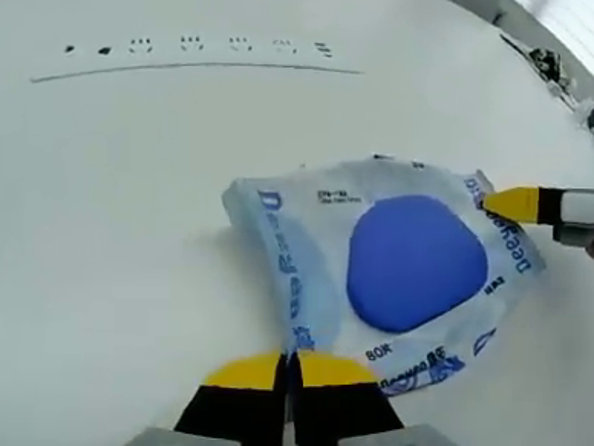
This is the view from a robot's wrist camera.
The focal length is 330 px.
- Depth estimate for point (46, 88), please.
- 15.7 cm.
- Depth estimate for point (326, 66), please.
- 26.3 cm.
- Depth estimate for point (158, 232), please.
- 14.1 cm.
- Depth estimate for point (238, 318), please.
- 13.5 cm.
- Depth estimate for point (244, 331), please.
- 13.2 cm.
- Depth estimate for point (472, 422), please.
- 13.9 cm.
